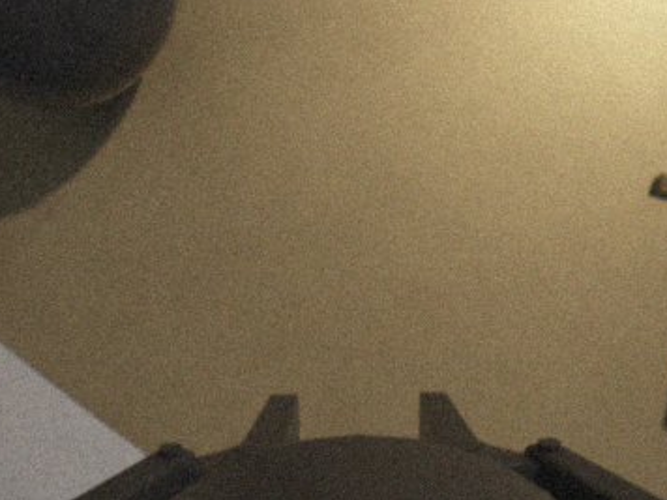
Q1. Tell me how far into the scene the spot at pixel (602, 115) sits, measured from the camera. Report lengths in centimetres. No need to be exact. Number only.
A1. 20

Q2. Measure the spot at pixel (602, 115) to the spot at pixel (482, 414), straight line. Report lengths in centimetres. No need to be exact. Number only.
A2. 11

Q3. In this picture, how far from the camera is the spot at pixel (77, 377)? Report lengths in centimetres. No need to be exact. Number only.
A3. 21

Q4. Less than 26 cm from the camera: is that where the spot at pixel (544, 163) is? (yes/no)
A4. Yes.

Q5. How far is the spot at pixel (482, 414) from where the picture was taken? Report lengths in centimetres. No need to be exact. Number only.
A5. 21

